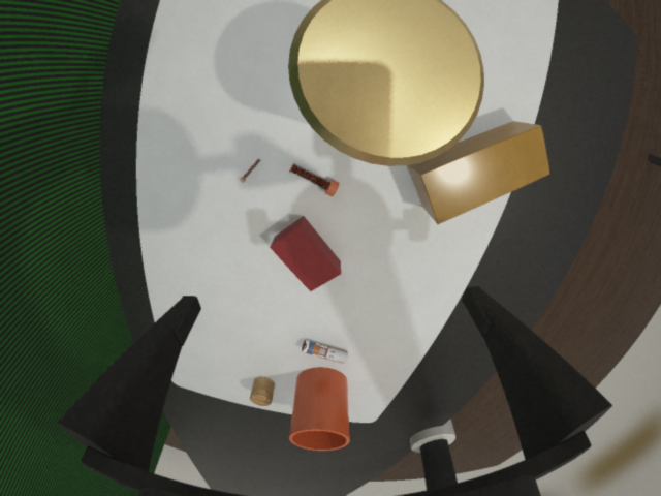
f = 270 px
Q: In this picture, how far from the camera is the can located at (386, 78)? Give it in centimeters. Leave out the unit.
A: 8.0
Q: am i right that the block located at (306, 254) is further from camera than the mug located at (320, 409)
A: no
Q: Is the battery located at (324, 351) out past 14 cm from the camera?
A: yes
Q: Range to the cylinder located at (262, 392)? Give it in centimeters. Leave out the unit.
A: 30.4
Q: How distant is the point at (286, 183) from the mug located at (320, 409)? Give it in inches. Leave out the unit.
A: 9.0
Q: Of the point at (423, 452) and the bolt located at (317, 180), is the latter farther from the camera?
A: no
